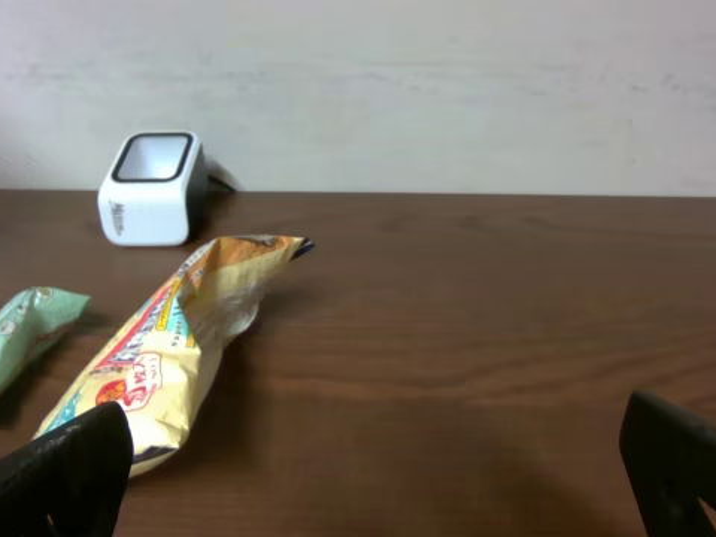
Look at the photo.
I'd like the distance from the camera to the spot at pixel [64, 139]. [centimetres] Number only. Answer: 58.6
Please determine whether the spot at pixel [164, 299] is closer to the camera than the spot at pixel [237, 306]. Answer: yep
Let me know the depth of the spot at pixel [88, 105]. [centimetres] Number only. Answer: 56.2
How far off is the spot at pixel [566, 55] from whoever took this picture? [centimetres] Number only. Answer: 51.2
In this picture, how far from the camera is the spot at pixel [518, 461]? [centimetres] Number only. Answer: 28.0
